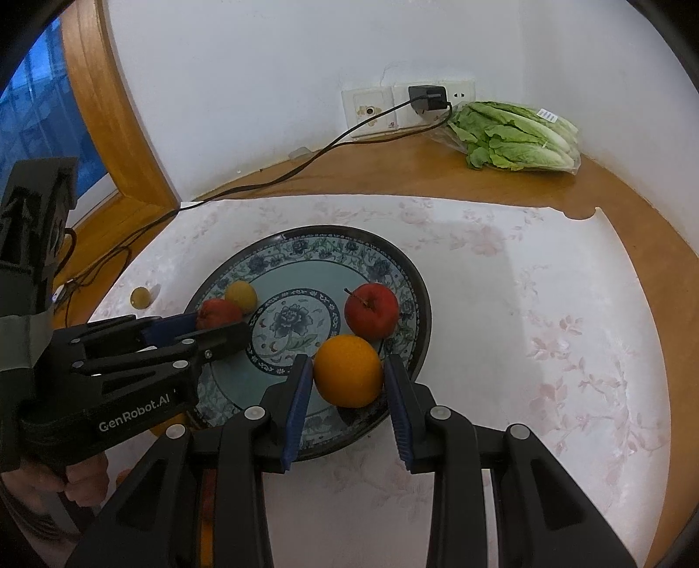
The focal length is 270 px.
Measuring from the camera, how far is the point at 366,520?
0.312 feet

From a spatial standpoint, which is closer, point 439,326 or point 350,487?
point 350,487

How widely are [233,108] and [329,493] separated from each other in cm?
48.4

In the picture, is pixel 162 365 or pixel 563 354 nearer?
pixel 162 365

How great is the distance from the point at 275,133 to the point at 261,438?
0.450 metres

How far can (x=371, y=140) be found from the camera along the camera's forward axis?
403 millimetres

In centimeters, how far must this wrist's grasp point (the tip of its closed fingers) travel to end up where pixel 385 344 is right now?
3.0

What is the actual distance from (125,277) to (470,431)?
41.3 centimetres

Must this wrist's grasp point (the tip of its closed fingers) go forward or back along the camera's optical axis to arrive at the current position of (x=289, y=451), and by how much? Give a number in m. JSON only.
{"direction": "back", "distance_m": 0.060}

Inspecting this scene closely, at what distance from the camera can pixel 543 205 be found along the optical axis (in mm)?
227

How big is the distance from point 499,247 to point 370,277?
0.356ft

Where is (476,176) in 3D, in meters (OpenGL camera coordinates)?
(0.155, 0.143, -0.279)

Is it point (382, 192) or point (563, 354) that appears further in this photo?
point (382, 192)

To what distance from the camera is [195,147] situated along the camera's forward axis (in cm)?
34.6

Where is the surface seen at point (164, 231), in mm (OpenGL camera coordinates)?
(-288, 98, -339)

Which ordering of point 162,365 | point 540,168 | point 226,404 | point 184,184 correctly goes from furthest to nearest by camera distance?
1. point 184,184
2. point 540,168
3. point 226,404
4. point 162,365

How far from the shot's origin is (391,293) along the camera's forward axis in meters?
0.142

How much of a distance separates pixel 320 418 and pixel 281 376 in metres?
0.037

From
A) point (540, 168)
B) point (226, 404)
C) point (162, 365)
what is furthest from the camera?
point (540, 168)

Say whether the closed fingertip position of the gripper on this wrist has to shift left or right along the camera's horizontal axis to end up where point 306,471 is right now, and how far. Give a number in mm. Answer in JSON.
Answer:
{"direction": "left", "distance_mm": 23}

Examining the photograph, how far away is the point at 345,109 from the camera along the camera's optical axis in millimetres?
375

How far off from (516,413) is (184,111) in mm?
530

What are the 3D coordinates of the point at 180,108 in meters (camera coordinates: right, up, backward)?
(-0.269, 0.296, -0.287)

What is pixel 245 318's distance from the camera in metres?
0.184

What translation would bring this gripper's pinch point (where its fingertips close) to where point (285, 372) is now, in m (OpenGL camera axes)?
(-0.039, -0.010, -0.023)

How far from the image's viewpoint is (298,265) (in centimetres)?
20.9

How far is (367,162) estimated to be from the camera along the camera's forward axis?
34.4 centimetres
